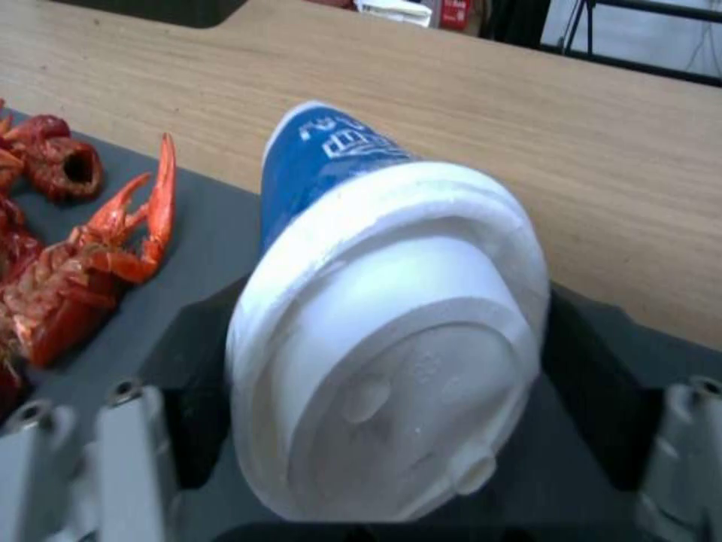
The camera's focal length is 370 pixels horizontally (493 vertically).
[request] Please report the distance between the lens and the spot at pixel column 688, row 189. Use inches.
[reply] about 9.2 in
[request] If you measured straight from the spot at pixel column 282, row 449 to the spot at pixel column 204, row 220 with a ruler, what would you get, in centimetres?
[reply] about 14.4 cm
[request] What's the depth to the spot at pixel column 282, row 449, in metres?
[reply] about 0.089 m
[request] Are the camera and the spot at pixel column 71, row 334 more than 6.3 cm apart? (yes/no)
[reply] yes
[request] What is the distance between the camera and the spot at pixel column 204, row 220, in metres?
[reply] about 0.203 m
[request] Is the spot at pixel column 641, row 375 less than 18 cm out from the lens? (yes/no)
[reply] yes
